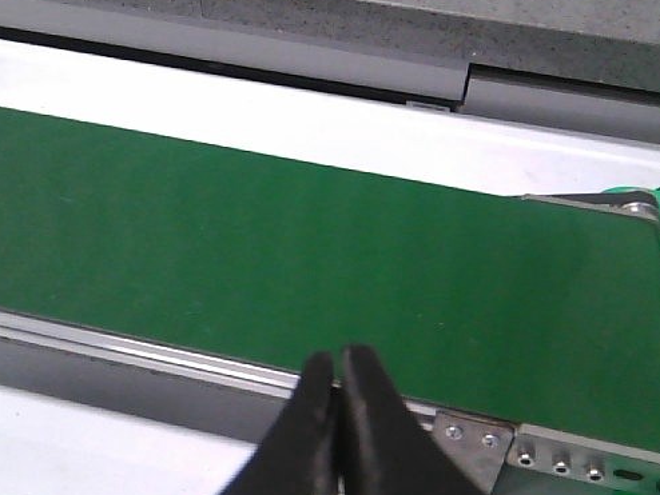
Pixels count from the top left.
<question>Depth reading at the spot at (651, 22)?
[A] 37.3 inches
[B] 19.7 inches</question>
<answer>[B] 19.7 inches</answer>
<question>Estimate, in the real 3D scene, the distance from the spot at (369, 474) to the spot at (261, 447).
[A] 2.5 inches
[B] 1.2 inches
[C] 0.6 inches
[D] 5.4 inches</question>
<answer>[C] 0.6 inches</answer>
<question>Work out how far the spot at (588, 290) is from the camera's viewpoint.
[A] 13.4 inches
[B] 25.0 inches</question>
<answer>[A] 13.4 inches</answer>
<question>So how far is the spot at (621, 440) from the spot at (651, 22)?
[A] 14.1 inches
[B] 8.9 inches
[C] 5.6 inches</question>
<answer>[A] 14.1 inches</answer>
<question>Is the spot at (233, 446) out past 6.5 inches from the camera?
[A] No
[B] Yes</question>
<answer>[B] Yes</answer>
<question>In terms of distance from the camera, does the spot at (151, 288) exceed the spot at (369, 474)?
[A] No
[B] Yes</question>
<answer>[B] Yes</answer>
